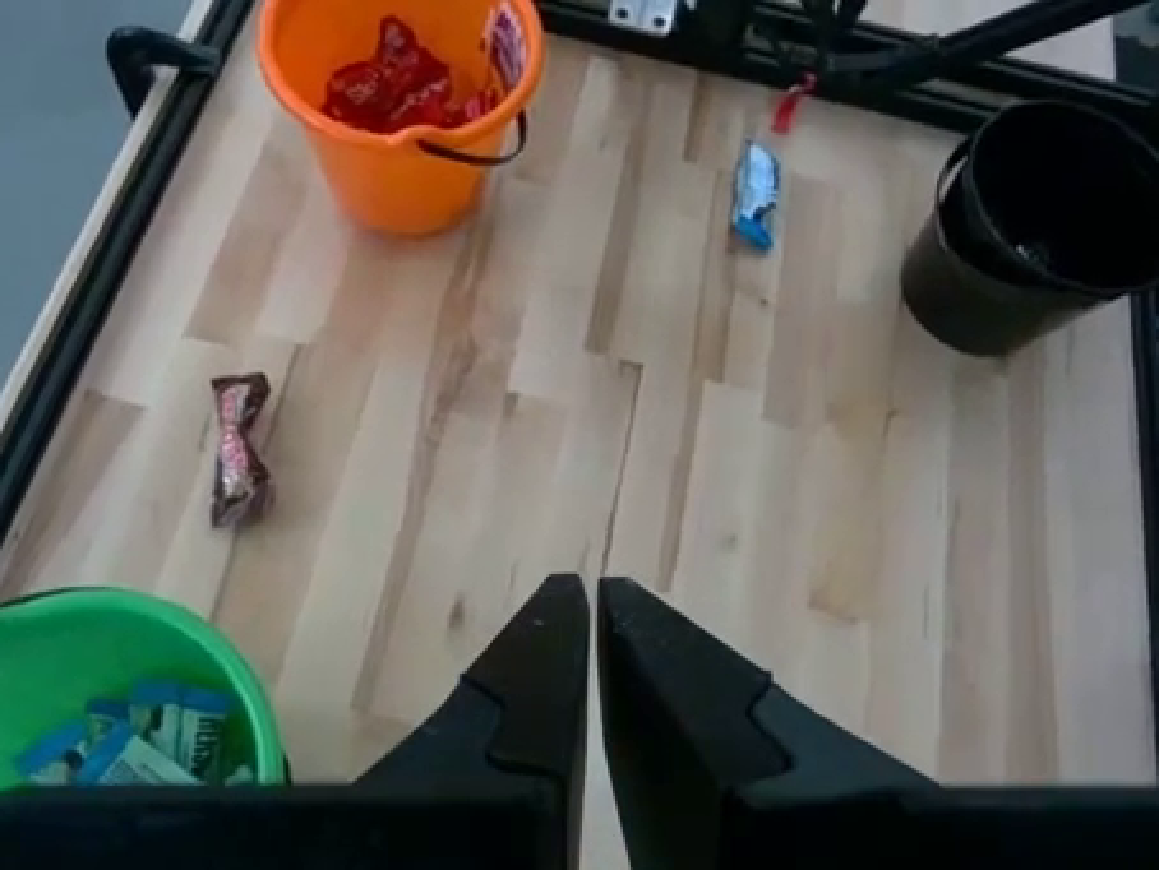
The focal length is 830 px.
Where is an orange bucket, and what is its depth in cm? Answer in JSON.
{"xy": [404, 177], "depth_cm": 49.9}
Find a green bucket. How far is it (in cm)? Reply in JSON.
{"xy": [54, 651], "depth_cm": 38.2}
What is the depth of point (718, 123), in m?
0.652
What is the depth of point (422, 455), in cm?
53.5
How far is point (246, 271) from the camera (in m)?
0.569
